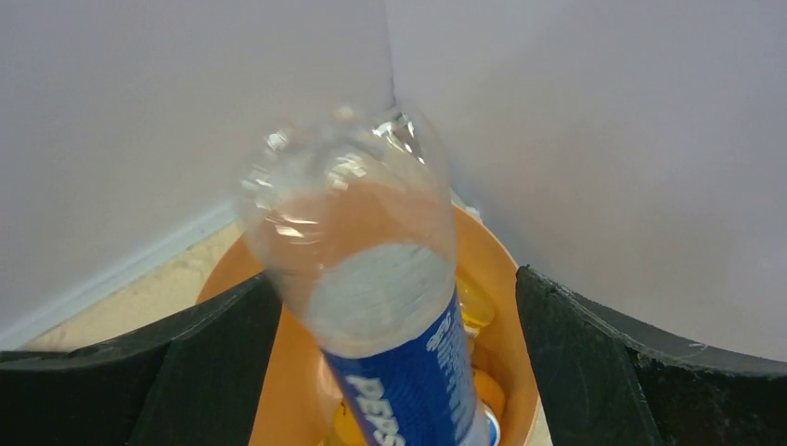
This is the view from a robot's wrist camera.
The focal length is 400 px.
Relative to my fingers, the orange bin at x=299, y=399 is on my left.
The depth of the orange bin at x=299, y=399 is 387 mm.
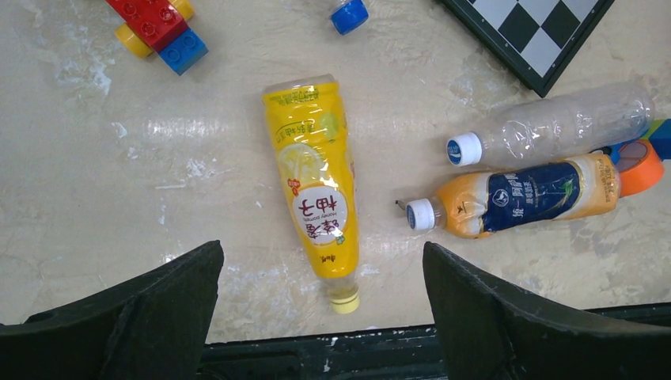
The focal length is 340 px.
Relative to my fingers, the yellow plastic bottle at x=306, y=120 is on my left.
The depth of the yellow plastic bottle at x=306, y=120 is 264 mm.
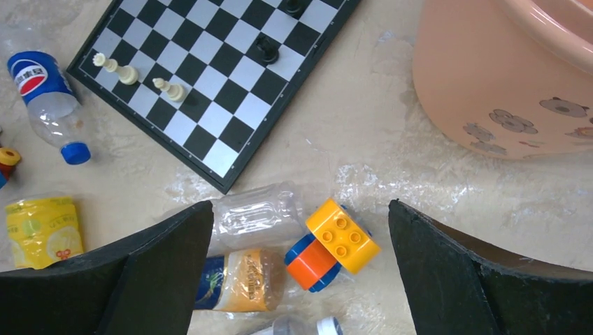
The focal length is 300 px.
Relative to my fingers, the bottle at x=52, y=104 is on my left.
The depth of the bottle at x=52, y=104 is 405 mm.
